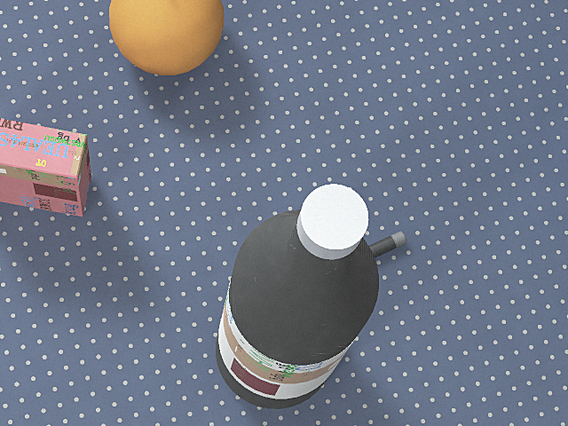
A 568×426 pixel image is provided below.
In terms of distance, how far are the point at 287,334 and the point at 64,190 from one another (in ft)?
0.734

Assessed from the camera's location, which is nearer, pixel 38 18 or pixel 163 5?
pixel 163 5

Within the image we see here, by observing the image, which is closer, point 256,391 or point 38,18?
point 256,391

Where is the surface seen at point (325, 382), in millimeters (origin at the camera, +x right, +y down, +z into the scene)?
(26, 108, 916)

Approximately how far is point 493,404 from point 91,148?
31.0cm

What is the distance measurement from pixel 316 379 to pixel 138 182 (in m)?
0.200

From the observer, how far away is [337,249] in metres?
0.628

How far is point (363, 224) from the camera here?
0.632 metres

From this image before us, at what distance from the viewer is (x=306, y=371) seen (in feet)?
2.574

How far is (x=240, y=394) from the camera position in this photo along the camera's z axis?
35.33 inches

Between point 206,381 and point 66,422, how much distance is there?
0.299 feet

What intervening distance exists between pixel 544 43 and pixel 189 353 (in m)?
0.329

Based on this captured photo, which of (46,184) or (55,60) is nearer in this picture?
(46,184)

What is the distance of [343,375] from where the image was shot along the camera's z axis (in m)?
0.918

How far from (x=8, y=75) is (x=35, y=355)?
19.0cm

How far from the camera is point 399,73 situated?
0.982 m

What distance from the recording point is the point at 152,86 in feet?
3.156

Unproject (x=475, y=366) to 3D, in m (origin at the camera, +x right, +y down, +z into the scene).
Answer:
(0.124, 0.099, 0.928)

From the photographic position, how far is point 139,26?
90.7 centimetres

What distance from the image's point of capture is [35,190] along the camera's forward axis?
35.09 inches

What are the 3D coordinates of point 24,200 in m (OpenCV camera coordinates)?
(-0.166, -0.008, 0.916)
